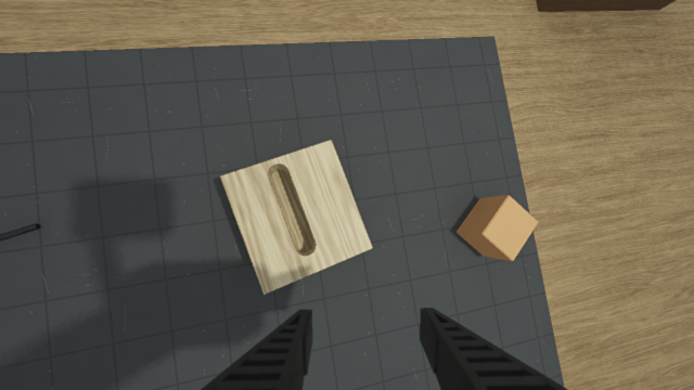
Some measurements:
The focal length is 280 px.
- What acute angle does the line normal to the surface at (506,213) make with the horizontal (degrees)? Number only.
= 90
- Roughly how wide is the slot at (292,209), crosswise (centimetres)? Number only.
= 2.0
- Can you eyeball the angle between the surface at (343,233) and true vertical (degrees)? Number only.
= 90
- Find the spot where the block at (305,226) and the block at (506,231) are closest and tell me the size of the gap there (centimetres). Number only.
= 11.4
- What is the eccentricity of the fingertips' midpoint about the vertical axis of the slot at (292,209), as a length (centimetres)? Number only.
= 6.9
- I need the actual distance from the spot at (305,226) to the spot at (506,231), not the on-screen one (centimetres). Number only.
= 20.9
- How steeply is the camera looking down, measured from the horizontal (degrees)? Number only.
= 78
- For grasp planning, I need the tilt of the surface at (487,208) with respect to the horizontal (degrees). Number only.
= 90
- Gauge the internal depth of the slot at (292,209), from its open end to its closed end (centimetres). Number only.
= 3.3
